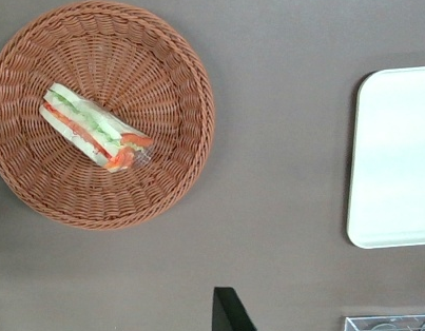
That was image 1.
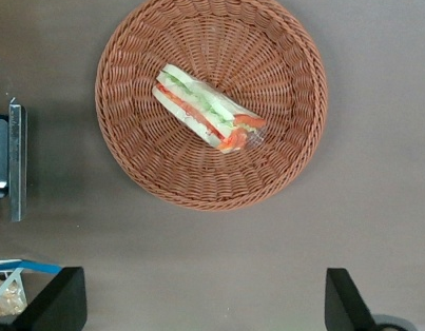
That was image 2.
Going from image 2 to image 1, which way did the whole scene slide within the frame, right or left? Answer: left
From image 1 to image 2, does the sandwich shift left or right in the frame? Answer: right
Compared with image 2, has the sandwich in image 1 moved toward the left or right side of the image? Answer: left
